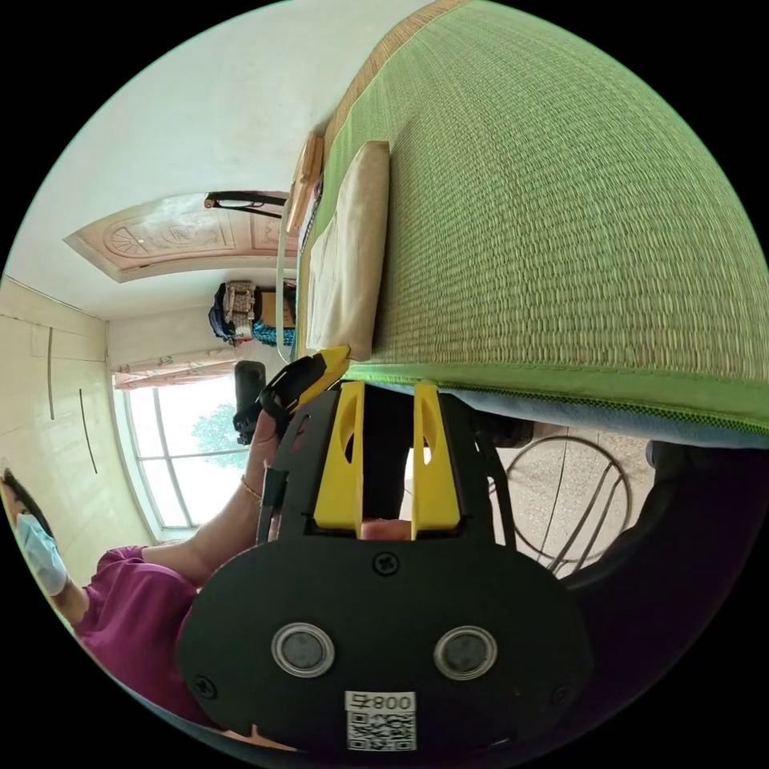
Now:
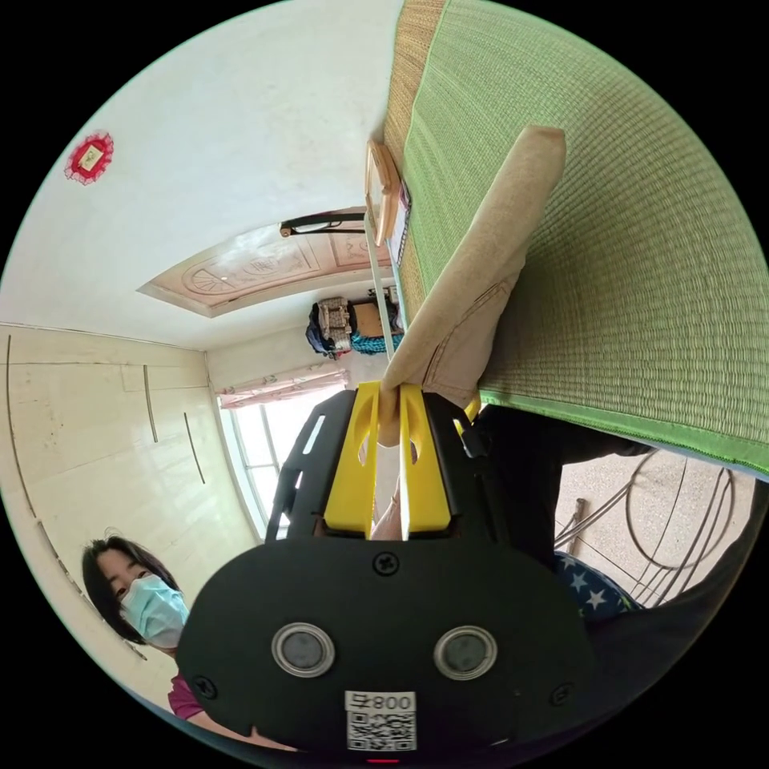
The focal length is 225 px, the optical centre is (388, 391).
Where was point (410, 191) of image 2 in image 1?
[324, 184]
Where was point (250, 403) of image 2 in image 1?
[143, 385]
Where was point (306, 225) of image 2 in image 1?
[230, 200]
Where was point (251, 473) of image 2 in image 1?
[142, 465]
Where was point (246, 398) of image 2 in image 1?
[140, 379]
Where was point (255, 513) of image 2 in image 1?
[149, 512]
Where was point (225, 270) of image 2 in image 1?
[144, 232]
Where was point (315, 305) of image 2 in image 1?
[222, 285]
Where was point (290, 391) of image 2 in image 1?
[185, 375]
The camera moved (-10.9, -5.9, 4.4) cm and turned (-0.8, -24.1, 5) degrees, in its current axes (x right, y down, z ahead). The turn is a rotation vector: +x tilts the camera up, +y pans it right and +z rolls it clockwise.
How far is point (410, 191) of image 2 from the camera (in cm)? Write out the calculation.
Match in image 1: (324, 184)
Lens distortion: too large to triangulate
Estimated depth ≈ 57.9 cm
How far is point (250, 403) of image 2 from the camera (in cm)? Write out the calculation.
Match in image 1: (143, 385)
Lens distortion: too large to triangulate
Estimated depth ≈ 332.9 cm
